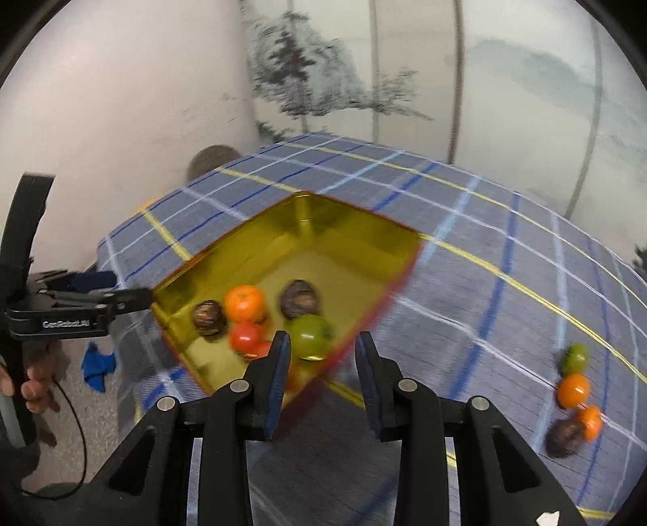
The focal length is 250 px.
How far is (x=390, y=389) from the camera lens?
0.249ft

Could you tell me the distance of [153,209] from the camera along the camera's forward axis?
0.445 m

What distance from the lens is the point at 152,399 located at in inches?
6.70

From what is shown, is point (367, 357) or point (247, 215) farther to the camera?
point (247, 215)

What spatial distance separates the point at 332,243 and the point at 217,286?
0.147m

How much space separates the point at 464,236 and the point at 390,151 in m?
0.366

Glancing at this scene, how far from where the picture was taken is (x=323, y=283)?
26.1 cm

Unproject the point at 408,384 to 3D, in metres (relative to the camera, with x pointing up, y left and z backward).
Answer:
(-0.037, -0.029, -0.074)

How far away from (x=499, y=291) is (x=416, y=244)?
4.72 inches

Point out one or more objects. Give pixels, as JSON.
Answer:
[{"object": "green tomato", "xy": [574, 358]}]

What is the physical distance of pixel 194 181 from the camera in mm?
523

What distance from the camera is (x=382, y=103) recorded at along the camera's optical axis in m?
0.934

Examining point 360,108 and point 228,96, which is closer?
point 360,108

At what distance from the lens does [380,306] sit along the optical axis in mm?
184

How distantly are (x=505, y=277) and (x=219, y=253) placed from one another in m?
0.343

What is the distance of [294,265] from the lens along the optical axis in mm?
284

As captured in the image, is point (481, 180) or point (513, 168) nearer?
point (481, 180)

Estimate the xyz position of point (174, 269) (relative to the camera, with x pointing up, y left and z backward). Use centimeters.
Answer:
(0.8, 20.1, -29.8)
